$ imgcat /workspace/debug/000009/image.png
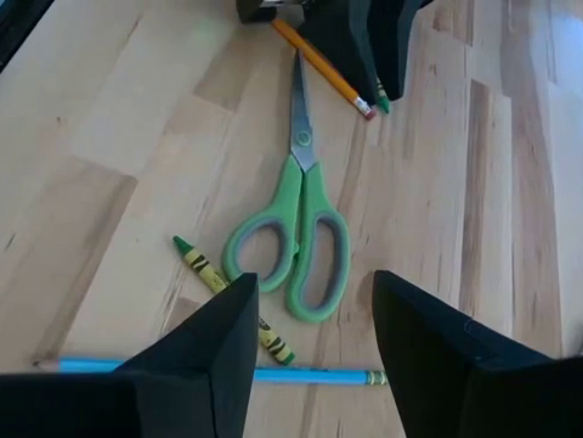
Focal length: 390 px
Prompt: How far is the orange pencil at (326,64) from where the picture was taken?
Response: 29.7 cm.

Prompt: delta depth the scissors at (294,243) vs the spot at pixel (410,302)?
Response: 15.1 cm.

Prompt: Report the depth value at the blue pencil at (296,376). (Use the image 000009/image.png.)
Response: 21.1 cm.

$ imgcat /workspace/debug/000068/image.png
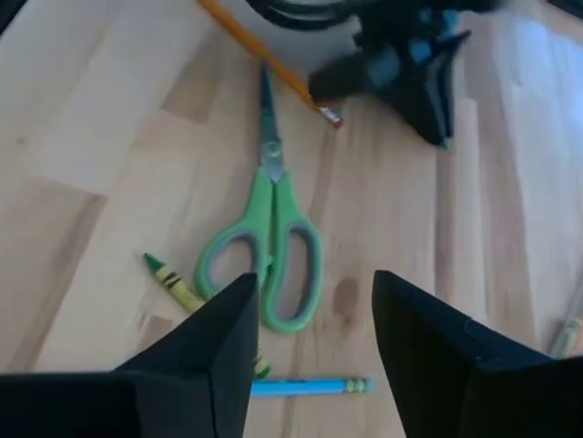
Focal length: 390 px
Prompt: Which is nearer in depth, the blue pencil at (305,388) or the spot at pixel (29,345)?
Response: The spot at pixel (29,345).

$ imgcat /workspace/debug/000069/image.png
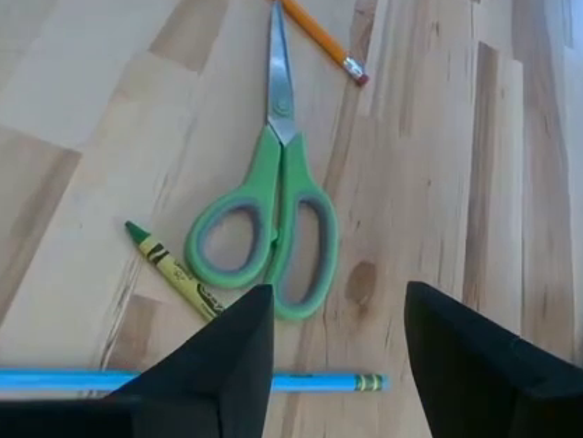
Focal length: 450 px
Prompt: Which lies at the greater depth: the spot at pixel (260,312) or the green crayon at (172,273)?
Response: The green crayon at (172,273).

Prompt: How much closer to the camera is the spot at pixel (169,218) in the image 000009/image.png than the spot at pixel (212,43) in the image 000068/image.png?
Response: 6.5 cm.

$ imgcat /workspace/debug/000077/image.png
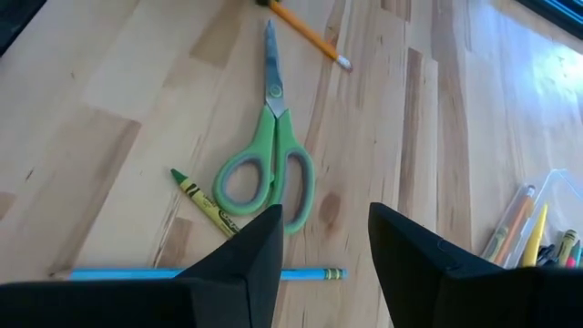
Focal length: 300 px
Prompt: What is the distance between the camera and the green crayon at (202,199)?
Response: 20.2 cm.

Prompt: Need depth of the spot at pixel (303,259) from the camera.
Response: 22.1 cm.

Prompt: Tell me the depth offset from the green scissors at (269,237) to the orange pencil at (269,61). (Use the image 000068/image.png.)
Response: 5.6 cm.

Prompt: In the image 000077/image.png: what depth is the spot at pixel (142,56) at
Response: 22.5 cm.

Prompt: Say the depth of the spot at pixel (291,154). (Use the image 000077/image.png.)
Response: 23.9 cm.

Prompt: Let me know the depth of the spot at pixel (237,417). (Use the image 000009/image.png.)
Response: 7.8 cm.

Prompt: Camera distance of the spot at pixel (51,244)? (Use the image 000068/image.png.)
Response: 20.0 cm.

